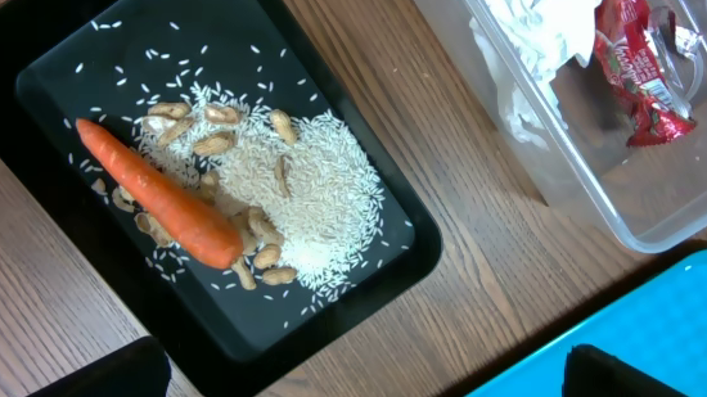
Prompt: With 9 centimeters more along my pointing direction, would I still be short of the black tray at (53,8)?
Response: yes

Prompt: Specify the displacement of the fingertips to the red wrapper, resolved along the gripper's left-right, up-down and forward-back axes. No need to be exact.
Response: About 17 centimeters right, 2 centimeters up and 18 centimeters forward.

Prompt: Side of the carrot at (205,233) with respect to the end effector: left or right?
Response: Confirmed: left.

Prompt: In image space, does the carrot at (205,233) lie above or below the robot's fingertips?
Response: In the photo, the carrot at (205,233) is above the robot's fingertips.

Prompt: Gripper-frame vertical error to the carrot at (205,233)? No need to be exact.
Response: The up/down move of the end effector in its own frame that lines it up with the carrot at (205,233) is 5 centimeters down.

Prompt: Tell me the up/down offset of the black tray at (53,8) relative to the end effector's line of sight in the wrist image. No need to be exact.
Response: Shift 7 centimeters up to line up.

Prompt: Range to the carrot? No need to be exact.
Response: About 26 centimeters from the camera.

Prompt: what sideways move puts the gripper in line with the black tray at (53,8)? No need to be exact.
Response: Looks like 19 centimeters left.

